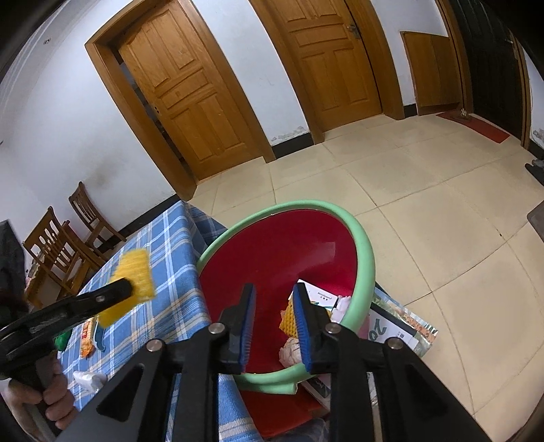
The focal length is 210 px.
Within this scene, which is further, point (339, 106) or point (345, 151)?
point (339, 106)

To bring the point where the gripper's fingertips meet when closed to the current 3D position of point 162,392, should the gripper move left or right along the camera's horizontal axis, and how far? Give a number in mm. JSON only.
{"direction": "left", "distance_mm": 39}

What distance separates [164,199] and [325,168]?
154.5 centimetres

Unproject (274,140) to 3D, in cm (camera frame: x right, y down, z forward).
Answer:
(1.5, -79.4, 160.7)

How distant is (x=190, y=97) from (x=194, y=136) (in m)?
0.406

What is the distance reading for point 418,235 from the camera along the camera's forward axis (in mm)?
720

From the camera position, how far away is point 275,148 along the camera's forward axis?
165.0cm

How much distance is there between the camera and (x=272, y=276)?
0.399 metres

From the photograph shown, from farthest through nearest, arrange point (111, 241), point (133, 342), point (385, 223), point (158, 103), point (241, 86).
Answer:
1. point (111, 241)
2. point (158, 103)
3. point (241, 86)
4. point (385, 223)
5. point (133, 342)

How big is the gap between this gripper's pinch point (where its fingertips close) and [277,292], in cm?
29.9

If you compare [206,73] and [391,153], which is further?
[206,73]

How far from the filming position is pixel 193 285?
22.7 centimetres

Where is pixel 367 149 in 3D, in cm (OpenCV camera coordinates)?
(68.2, -62.4, 130.3)

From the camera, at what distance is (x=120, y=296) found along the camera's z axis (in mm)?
140

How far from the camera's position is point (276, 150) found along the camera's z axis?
5.444 feet

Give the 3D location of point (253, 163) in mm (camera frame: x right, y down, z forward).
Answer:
(-181, -675, 1848)

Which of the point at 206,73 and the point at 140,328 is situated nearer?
the point at 140,328

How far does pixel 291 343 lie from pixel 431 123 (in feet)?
6.798

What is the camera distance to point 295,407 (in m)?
0.244

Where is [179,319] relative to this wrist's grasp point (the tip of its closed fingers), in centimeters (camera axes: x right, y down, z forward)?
(-10.3, 5.4, 7.0)

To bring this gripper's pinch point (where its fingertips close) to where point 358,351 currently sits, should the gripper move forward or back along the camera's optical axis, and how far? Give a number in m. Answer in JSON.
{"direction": "back", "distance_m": 0.065}

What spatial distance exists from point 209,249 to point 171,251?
63 millimetres

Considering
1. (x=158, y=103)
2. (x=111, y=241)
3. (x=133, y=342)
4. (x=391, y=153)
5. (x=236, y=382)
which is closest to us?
(x=236, y=382)

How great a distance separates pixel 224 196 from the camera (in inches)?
64.22

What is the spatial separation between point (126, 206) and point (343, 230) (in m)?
2.319

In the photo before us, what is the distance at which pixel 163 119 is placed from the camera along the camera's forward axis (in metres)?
1.606

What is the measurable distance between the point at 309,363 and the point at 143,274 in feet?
0.561
